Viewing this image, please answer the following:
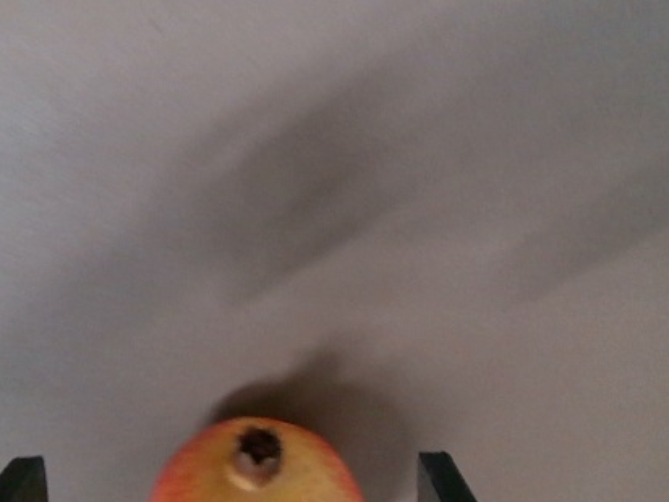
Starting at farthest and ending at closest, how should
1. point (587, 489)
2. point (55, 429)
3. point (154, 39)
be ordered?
point (587, 489) → point (55, 429) → point (154, 39)

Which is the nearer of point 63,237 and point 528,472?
point 63,237

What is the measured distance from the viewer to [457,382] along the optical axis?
0.230 meters

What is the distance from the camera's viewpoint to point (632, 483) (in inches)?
9.91

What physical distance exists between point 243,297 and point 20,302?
3.07 inches

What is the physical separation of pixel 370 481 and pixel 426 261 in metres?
0.095

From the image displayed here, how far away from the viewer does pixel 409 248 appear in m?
0.208

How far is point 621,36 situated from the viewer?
0.184m

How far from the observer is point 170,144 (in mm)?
189

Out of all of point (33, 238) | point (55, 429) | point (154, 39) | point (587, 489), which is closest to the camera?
point (154, 39)

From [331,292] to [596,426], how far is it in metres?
0.113

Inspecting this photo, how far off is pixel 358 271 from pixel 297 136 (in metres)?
0.050

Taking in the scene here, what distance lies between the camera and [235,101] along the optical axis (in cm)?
18.5

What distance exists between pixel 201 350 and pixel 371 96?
105mm

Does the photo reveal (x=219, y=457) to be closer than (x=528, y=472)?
Yes

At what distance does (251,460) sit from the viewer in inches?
7.26

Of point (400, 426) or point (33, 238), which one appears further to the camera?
point (400, 426)

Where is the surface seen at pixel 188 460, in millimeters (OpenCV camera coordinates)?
(-44, 64, 188)

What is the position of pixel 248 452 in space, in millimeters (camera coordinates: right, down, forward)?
(-26, 60, 186)

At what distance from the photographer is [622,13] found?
0.182m

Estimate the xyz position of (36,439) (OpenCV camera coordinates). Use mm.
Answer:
(-115, 73, 233)

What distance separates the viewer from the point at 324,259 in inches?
8.19

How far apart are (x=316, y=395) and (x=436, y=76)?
118 millimetres
